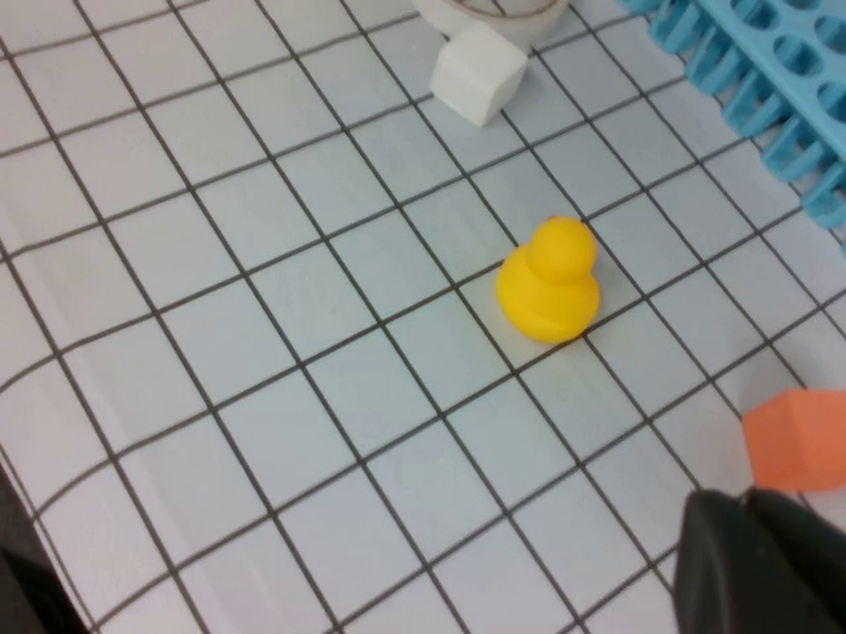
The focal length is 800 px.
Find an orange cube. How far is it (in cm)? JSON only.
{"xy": [795, 432], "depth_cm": 33.1}
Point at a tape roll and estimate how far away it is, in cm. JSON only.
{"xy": [526, 29], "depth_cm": 42.7}
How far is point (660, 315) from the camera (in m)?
0.380
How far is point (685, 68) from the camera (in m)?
0.447
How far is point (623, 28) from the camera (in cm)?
45.2
